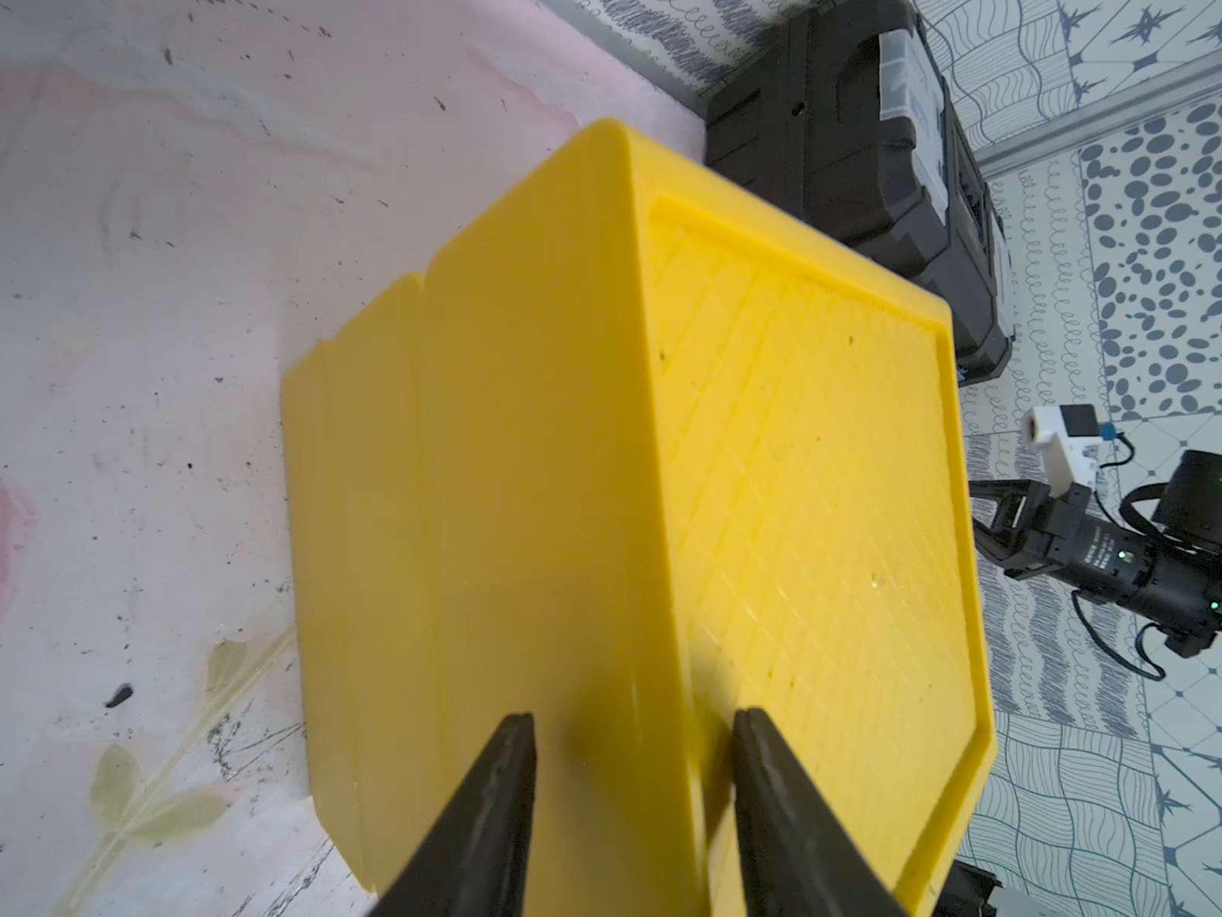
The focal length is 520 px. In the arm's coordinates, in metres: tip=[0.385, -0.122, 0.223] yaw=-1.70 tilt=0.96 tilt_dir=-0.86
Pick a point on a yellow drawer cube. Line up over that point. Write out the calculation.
Yellow drawer cube: at (543, 478)
Going straight down, the gripper lands at: (636, 744)
Offset right in the image ≈ -0.020 m
Offset up in the image ≈ 0.046 m
Image right, in the arm's axes = (cos(yaw), sin(yaw)) = (cos(-1.70), sin(-1.70)) = (-0.129, -0.992)
Image up, in the arm's axes = (-sin(yaw), cos(yaw)) = (0.992, -0.129)
Move = offset right × image right + offset up × image up = -0.020 × (-0.129, -0.992) + 0.046 × (0.992, -0.129) = (0.048, 0.014) m
Goal = tip + move = (0.385, -0.122) + (0.048, 0.014) = (0.433, -0.108) m
Distance to move = √(0.048² + 0.014²) = 0.050 m
Lined up to begin with (within 0.02 m)? 0.050 ≥ 0.02, so no
